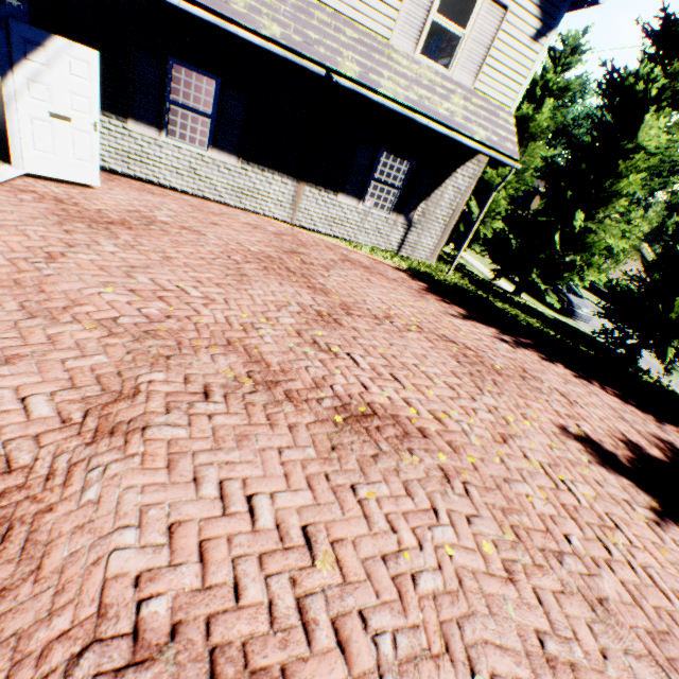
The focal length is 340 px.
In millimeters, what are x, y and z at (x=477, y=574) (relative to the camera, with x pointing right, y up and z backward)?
(1039, -1763, -2547)

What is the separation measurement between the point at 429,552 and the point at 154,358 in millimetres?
3074

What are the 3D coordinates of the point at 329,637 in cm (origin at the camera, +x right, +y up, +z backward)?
(-6, -169, -192)

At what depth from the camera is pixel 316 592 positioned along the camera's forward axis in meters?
2.10

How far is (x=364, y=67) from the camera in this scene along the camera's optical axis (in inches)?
278

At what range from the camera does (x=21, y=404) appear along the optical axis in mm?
2615

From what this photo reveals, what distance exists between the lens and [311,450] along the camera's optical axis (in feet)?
9.98

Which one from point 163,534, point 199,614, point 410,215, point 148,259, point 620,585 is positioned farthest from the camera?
point 410,215

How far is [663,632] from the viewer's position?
2.71 meters

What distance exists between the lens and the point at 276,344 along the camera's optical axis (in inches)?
170

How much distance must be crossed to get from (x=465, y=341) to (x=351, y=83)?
5689 mm

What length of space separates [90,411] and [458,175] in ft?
33.6

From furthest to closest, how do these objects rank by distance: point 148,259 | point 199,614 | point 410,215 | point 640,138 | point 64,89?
point 640,138 > point 410,215 > point 64,89 > point 148,259 > point 199,614

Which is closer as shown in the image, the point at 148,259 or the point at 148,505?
the point at 148,505

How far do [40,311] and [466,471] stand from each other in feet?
15.3

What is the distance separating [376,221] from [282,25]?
15.7ft

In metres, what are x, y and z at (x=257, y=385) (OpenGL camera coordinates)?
(-0.86, -0.49, -3.57)

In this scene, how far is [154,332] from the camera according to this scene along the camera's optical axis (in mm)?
3814

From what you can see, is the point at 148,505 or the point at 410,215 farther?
the point at 410,215

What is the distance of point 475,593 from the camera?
7.95 feet

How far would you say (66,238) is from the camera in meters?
4.92

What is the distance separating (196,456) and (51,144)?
6.91 m

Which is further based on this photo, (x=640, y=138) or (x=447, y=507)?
(x=640, y=138)
